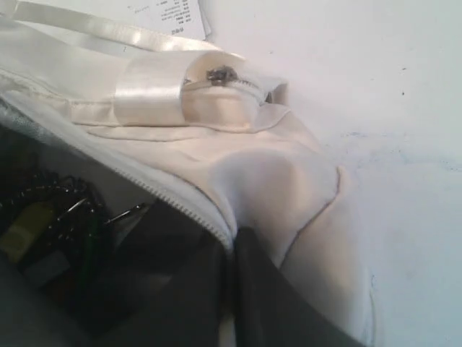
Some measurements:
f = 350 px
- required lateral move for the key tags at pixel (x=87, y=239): left
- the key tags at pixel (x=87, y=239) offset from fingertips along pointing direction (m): 0.101
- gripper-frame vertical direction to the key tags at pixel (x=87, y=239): down
